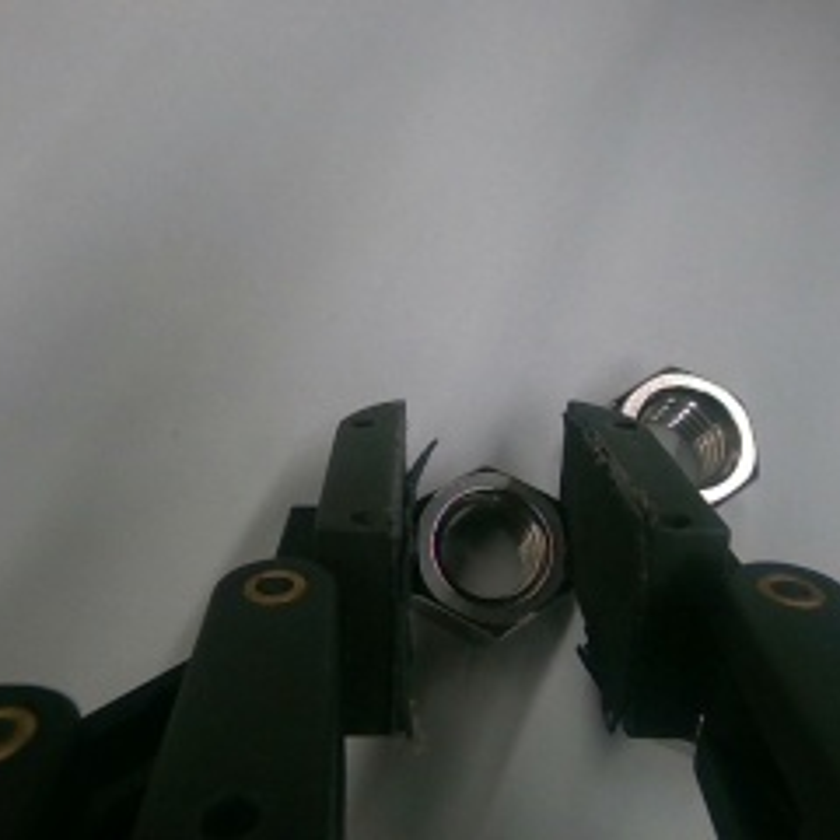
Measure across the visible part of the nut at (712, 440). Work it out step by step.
Actual span ≈ 1.7 cm
Edge pixels: (651, 377), (751, 481)
Span in pixels = √((751 − 651)² + (481 − 377)²) = 144 px
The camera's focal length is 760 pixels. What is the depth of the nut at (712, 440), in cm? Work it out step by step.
Depth = focal length × actual span / span in pixels = 760 × 1.7 / 144 = 9.0 cm
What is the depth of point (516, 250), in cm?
13.3
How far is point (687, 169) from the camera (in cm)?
14.3
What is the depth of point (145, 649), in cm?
10.3
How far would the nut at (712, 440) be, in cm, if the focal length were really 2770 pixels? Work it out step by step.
Depth = focal length × actual span / span in pixels = 2770 × 1.7 / 144 = 32.7 cm
